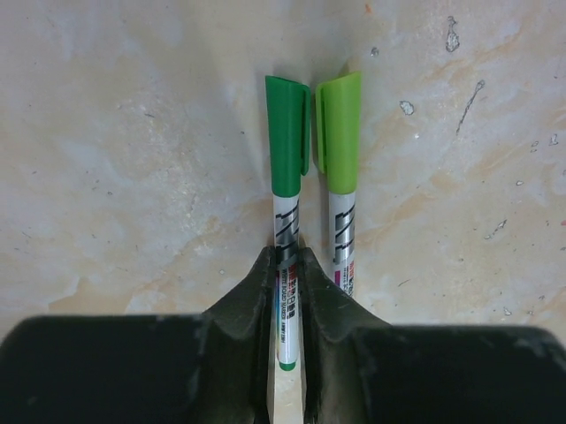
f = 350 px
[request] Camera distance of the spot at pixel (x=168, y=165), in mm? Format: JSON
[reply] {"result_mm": 132}
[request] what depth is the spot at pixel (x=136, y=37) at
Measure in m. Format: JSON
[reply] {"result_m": 0.110}
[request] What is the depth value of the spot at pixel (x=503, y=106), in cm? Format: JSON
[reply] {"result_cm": 12.1}
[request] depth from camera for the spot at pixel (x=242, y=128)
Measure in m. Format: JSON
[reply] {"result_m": 0.125}
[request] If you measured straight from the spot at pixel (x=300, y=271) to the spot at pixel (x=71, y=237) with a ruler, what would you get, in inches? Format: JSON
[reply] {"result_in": 4.0}
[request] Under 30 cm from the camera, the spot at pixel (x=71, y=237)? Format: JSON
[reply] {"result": true}
